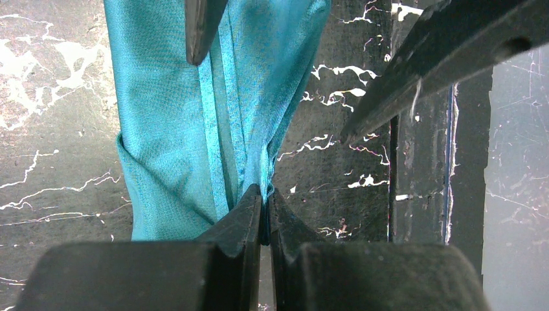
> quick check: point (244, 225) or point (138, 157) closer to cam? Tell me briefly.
Going with point (244, 225).
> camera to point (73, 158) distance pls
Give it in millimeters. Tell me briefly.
177 mm or so.
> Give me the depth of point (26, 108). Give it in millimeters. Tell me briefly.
Maybe 166 mm.
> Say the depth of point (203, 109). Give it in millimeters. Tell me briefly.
It's roughly 191 mm from the lens.
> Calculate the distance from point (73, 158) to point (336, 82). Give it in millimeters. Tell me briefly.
roughly 198 mm
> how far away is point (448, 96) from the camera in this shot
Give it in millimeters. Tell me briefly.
Looks like 272 mm.
